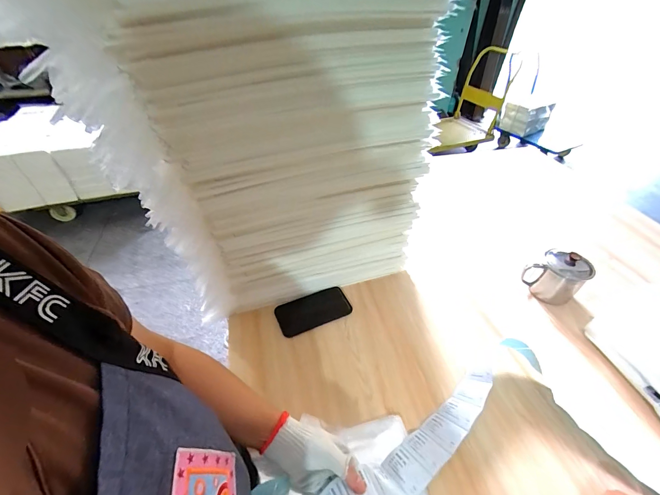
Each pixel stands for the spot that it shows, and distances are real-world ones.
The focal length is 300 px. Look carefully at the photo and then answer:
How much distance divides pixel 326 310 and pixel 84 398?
47.4cm

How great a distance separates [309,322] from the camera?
61.5 cm

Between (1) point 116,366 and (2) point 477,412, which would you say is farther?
(2) point 477,412

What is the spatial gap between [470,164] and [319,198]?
855 mm

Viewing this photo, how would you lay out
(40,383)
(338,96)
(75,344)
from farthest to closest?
(338,96) → (75,344) → (40,383)

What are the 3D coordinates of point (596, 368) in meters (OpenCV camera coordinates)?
(0.482, 0.219, 0.546)

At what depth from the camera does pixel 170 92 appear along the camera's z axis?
1.019 ft

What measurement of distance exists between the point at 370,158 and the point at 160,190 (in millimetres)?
307

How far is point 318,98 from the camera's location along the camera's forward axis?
0.385m

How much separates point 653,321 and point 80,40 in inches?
34.76

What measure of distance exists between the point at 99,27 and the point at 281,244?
0.353 meters

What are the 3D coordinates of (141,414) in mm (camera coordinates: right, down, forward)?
(-133, 118, 213)

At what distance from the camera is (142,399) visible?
0.220 metres

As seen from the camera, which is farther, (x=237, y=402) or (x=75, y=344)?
(x=237, y=402)

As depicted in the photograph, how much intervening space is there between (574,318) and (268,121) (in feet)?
2.288

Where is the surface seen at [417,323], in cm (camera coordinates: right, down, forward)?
(18.3, 15.9, 62.8)

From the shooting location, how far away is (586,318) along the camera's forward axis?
614 mm

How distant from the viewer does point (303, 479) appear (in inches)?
15.80

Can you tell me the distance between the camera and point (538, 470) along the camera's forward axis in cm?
43.3

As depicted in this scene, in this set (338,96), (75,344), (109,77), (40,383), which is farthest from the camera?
(338,96)

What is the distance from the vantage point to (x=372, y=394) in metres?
0.520

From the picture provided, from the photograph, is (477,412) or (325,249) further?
(325,249)

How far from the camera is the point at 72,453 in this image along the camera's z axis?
0.556 feet
